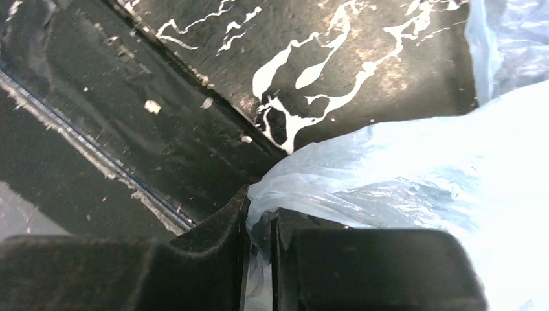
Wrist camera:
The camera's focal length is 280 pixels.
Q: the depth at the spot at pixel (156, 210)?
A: around 15.6 centimetres
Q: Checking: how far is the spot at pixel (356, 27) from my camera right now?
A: around 12.2 centimetres
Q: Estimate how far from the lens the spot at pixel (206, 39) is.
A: around 12.9 centimetres
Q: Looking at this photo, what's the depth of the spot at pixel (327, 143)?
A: around 13.3 centimetres
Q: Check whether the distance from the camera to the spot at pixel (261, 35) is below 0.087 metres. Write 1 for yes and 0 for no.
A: 0
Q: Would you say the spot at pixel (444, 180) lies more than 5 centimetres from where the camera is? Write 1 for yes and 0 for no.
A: 1
